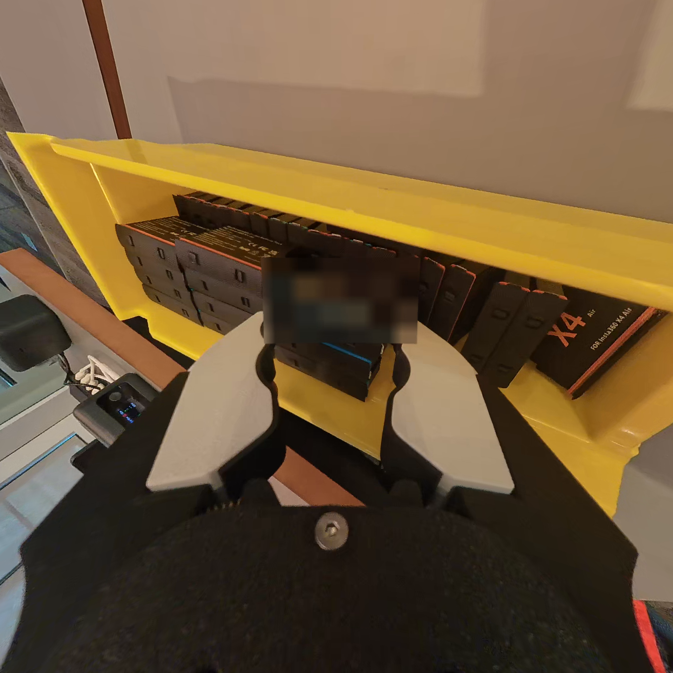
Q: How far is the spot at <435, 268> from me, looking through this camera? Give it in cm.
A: 13cm
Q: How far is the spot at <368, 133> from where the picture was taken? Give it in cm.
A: 15cm
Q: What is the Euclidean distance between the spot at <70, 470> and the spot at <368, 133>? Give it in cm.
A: 421cm
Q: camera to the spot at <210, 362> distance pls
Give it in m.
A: 0.09m
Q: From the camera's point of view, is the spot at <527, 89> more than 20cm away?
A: no
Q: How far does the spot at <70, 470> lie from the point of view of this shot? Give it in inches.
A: 116in
